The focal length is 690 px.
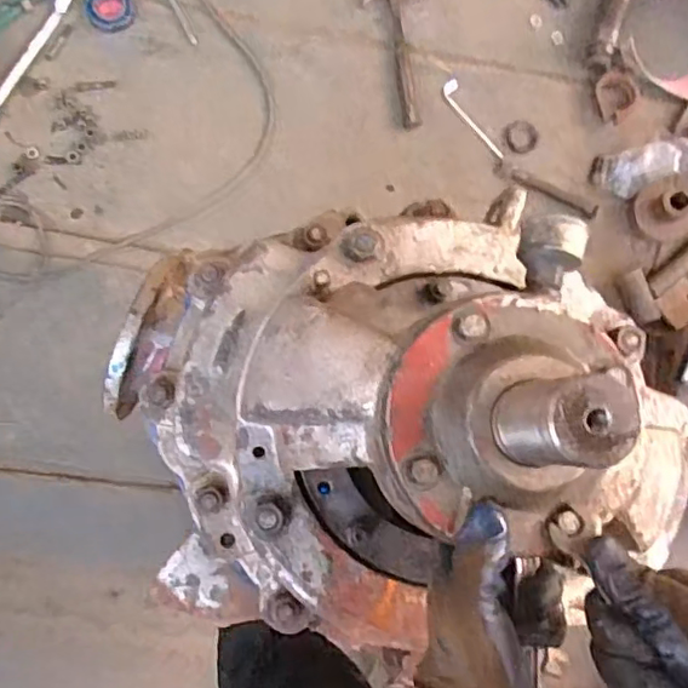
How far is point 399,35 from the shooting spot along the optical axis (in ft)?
4.778

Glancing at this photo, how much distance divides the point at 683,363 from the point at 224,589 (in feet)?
3.343

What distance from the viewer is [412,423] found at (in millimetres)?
413

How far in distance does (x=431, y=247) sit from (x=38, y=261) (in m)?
0.948

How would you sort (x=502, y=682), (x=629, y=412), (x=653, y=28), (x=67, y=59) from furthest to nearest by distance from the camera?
1. (x=653, y=28)
2. (x=67, y=59)
3. (x=502, y=682)
4. (x=629, y=412)

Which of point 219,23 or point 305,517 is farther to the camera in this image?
point 219,23

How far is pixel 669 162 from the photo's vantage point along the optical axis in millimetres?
1411

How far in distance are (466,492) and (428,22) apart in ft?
4.258

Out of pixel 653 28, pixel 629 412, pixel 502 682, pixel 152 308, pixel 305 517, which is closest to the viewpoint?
pixel 629 412

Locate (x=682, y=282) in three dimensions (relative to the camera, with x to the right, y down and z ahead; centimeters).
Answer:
(66.9, -11.9, 142.8)

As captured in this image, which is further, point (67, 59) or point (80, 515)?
point (67, 59)

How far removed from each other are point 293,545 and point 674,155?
1.222 meters

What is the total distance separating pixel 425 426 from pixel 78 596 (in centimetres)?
107.6

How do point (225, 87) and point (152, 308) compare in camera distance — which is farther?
point (225, 87)

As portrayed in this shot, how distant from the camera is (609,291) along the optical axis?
4.669 ft

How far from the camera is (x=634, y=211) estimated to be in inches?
56.35

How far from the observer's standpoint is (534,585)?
475 millimetres

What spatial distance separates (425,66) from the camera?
1453 millimetres

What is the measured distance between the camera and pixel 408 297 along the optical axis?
1.879 ft

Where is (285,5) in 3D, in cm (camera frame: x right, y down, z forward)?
(-12.3, -69.1, 143.2)

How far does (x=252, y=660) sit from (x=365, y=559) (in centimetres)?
33.7

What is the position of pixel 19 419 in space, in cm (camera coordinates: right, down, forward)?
(-62.0, 14.5, 127.0)

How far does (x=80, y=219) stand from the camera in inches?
52.95
